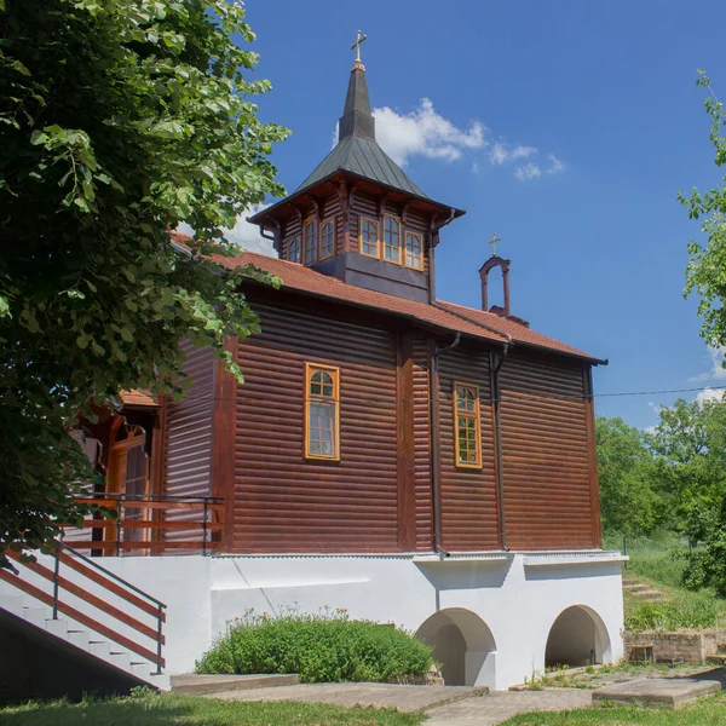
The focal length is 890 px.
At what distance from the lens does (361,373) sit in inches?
656

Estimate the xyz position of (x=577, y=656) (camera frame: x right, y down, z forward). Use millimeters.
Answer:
(4966, 6784, 20641)

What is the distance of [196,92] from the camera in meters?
6.39

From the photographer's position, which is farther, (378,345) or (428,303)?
(428,303)

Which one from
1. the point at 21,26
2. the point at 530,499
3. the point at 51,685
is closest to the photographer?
the point at 21,26

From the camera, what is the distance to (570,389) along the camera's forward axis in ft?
69.3

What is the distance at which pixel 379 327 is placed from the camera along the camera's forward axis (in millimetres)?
17188

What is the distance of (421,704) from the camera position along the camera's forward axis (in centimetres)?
971

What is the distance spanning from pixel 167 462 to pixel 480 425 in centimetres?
654

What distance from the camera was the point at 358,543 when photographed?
15.9m

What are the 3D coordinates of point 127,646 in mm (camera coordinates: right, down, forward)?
(-2842, 3427, 10781)

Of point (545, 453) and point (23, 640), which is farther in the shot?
point (545, 453)

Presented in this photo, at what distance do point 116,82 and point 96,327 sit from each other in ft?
5.33

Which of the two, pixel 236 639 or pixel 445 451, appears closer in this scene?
pixel 236 639

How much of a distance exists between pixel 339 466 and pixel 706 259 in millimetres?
7124

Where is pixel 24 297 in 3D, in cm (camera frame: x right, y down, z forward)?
(-208, -41, 550)

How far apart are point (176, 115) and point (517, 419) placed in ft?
46.8

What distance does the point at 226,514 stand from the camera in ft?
46.4

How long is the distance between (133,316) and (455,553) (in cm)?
1191

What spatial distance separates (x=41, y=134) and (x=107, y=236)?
0.97 metres

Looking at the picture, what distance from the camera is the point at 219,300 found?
284 inches

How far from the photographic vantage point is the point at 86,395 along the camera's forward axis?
6520mm

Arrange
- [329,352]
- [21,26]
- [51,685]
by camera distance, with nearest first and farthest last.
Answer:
[21,26] < [51,685] < [329,352]
